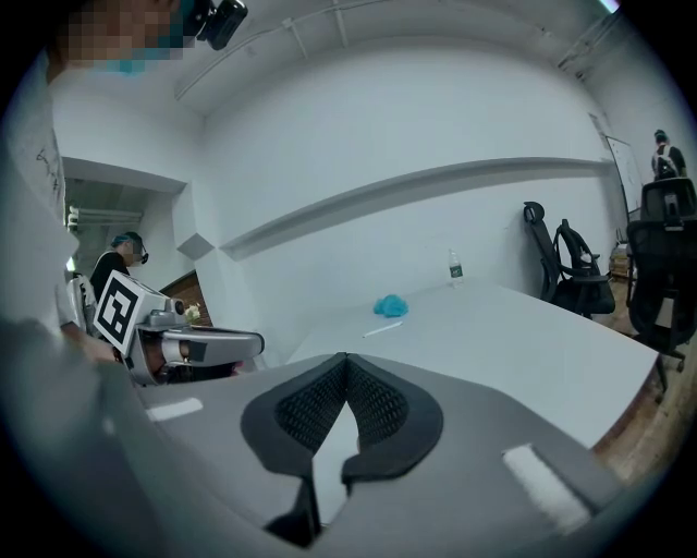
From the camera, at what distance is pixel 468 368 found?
0.306 m

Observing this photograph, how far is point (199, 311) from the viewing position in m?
1.506

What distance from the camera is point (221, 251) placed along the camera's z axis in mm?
1219

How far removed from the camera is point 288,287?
1255 millimetres

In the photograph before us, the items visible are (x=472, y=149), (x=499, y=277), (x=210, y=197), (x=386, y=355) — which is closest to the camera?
(x=386, y=355)

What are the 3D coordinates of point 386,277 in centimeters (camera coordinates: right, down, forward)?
(25.6, 0.6, 113.4)

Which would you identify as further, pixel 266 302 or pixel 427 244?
pixel 266 302

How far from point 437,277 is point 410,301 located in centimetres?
38.4

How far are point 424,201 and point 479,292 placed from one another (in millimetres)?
712

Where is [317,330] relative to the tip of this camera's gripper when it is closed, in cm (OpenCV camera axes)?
(-16.1, 23.3, 72.8)

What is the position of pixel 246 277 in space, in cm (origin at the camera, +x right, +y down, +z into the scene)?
(-90.4, 0.7, 131.2)

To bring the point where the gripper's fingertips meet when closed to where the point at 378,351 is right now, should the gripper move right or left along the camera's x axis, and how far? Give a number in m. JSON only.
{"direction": "right", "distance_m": 0.103}

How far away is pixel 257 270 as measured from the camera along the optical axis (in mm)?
1284

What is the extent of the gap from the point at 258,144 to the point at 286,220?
27.07 inches

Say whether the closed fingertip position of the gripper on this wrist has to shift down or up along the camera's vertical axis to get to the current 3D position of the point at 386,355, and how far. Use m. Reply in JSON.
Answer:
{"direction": "down", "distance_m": 0.194}

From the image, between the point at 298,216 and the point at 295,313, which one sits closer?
the point at 298,216

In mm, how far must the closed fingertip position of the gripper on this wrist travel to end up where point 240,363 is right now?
142

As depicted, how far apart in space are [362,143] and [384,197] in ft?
1.303

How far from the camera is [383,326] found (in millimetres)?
680

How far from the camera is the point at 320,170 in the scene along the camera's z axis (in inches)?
38.00

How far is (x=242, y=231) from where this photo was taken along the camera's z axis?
1117 millimetres

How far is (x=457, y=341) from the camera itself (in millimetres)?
416

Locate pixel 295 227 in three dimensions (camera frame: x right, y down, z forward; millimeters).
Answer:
(-405, -371, 1179)

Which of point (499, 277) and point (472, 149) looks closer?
point (472, 149)

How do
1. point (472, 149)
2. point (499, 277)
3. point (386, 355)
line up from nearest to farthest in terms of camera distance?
1. point (386, 355)
2. point (472, 149)
3. point (499, 277)

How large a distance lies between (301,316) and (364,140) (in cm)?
136.4

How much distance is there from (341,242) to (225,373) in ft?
3.480
